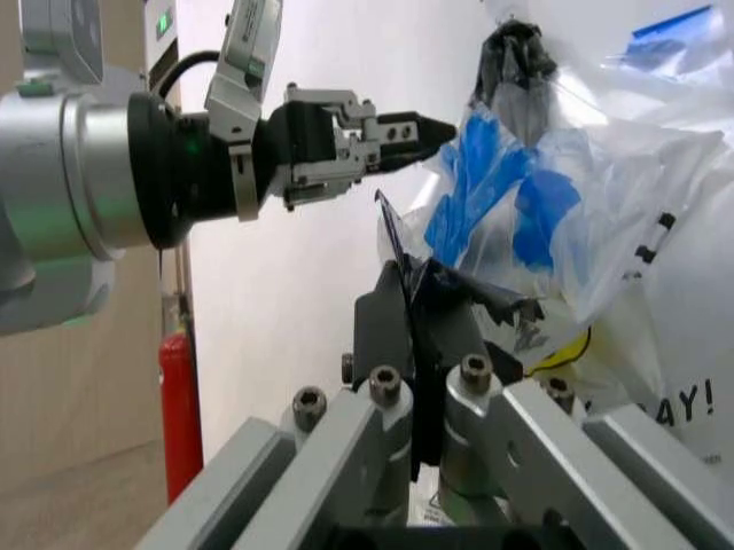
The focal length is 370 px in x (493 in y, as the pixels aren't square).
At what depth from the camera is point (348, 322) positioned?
1.883 ft

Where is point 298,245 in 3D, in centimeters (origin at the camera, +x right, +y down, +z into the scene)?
(-11.3, -4.3, 64.5)

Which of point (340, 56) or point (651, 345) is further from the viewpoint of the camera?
point (340, 56)

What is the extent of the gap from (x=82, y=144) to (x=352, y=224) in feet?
1.326

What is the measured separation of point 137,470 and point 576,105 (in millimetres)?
1926

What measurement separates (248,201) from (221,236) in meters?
0.627

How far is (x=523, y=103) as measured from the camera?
372 millimetres

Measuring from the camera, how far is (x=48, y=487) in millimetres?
1510

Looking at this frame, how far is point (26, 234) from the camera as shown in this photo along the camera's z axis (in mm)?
182

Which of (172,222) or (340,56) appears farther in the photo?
(340,56)

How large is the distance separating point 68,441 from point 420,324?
206.4cm

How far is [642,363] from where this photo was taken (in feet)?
0.976

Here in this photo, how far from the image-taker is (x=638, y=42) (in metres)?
0.329

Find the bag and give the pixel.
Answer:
[572, 218]

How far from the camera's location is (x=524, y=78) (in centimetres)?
37.4

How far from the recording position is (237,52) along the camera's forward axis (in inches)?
8.48

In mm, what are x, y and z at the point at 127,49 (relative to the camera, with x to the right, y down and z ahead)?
(-1314, -958, 2049)

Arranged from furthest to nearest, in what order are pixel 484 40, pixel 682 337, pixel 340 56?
pixel 340 56 → pixel 484 40 → pixel 682 337
